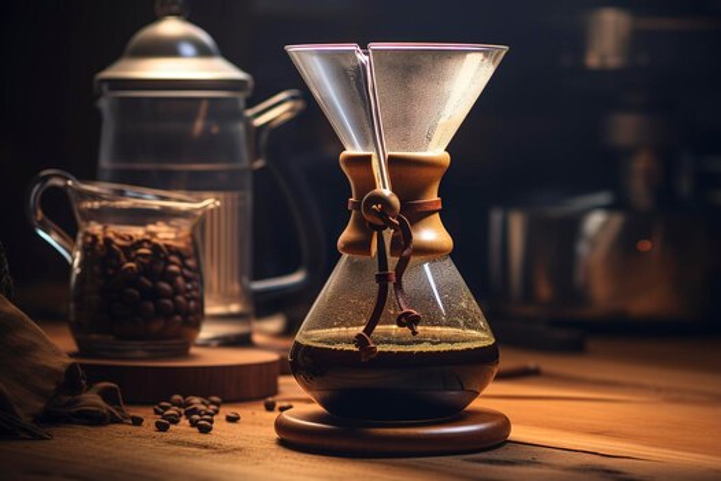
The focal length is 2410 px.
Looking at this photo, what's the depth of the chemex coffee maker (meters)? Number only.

1.41

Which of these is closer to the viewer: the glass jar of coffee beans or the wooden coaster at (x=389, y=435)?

wooden coaster

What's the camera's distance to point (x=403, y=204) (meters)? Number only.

1.40

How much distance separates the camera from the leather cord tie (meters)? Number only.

1.37

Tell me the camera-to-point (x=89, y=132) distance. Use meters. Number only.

2.21

